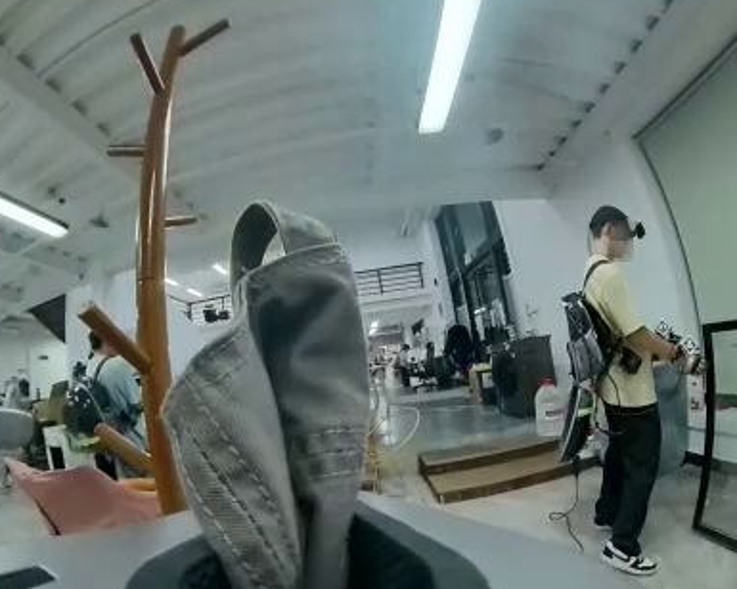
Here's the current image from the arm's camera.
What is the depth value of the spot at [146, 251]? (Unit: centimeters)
25.8 centimeters
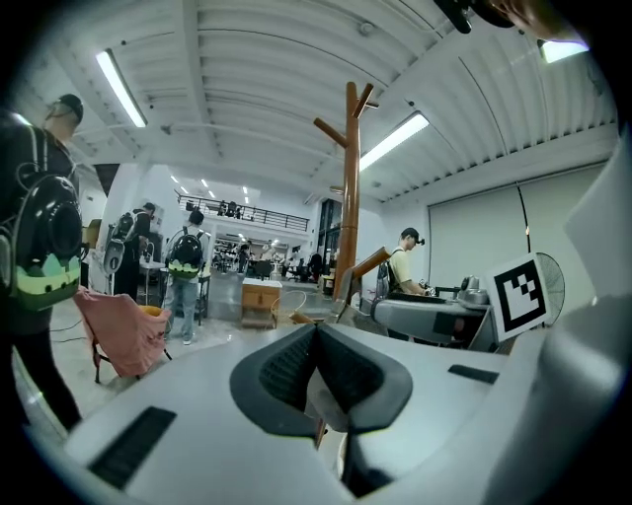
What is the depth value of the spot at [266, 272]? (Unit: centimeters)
408.7 centimeters
